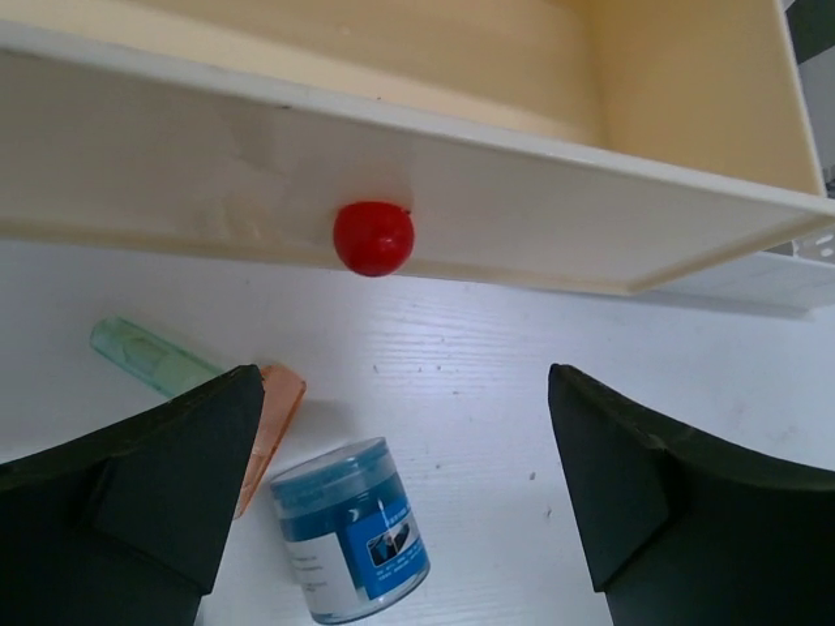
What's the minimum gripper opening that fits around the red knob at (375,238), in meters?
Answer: About 0.02 m
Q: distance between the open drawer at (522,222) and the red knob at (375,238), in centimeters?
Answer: About 4 cm
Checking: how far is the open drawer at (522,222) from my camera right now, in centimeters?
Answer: About 13 cm
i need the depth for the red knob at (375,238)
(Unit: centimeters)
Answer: About 11 cm
